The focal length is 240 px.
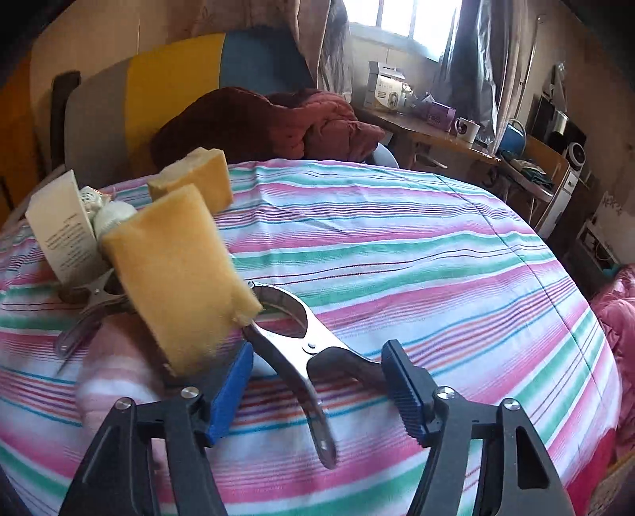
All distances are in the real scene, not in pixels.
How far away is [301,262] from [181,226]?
108 mm

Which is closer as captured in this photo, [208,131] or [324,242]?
[324,242]

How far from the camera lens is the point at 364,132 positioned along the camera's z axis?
0.428 m

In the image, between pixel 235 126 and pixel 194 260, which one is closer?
pixel 194 260

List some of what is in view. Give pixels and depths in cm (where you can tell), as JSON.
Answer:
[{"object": "yellow sponge", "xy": [179, 278], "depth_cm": 10.0}, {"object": "dark red blanket", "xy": [258, 123], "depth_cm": 35.1}, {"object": "metal clamp", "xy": [296, 342], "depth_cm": 11.7}, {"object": "pink striped sock", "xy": [115, 377]}, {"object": "white box", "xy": [64, 226]}]

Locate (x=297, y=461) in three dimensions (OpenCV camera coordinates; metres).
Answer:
(-0.009, 0.091, 0.096)

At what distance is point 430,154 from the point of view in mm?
785

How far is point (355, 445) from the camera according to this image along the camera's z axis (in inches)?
4.13

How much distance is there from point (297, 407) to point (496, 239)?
32.7 cm

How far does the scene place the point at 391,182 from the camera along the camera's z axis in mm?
334

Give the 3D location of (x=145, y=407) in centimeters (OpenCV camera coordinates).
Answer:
(-6.2, 4.7, 6.3)

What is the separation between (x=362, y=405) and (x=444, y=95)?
146.3 cm

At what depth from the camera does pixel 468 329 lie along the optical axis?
0.165 meters

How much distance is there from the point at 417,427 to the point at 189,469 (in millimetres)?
71

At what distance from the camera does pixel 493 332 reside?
0.165 m

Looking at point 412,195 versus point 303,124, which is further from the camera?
point 303,124

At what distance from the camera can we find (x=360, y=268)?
19.9 centimetres

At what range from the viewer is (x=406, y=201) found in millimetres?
296
